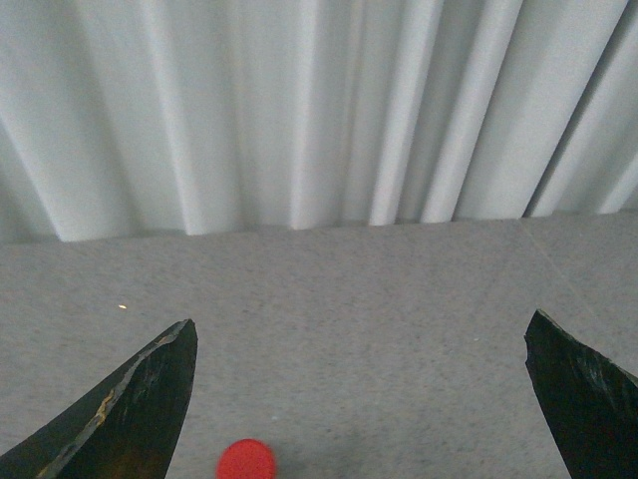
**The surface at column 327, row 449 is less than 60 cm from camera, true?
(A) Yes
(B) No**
(A)

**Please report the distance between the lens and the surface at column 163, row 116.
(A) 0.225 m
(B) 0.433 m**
(B)

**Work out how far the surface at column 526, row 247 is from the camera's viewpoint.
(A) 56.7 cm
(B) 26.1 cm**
(A)

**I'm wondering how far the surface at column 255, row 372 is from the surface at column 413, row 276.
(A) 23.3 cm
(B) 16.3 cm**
(A)

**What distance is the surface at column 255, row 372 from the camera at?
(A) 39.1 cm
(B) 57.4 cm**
(A)

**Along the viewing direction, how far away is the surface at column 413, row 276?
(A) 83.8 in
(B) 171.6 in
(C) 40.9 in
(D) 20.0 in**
(D)

